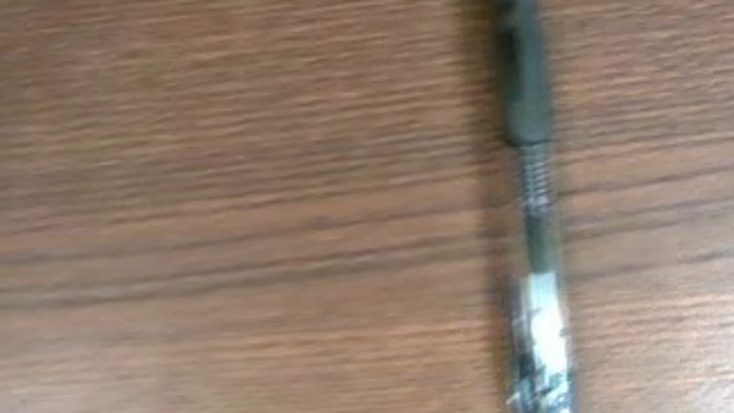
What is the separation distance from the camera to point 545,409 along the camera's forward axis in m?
0.18

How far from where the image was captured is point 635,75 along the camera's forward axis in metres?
0.17

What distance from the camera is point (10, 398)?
180 millimetres

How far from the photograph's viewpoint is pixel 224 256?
0.18m

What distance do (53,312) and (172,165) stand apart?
48mm

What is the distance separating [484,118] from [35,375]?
127 mm

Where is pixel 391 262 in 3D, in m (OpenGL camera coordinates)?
(0.006, -0.014, -0.178)

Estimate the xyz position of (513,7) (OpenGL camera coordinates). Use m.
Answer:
(0.031, 0.043, -0.160)

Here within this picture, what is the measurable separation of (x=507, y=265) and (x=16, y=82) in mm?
124

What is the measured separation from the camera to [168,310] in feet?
0.58

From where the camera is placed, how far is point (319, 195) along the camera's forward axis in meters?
0.17

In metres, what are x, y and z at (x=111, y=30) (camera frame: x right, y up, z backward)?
(-0.059, 0.041, -0.166)

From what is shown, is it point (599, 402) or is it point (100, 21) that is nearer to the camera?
point (100, 21)

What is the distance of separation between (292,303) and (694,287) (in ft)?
0.32

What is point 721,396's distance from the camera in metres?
0.19

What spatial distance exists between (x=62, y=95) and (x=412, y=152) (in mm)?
83

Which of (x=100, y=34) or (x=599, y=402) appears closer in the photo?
(x=100, y=34)

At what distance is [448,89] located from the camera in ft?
0.56

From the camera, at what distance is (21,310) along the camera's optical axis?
6.92 inches

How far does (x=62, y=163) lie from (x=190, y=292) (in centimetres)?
4.3
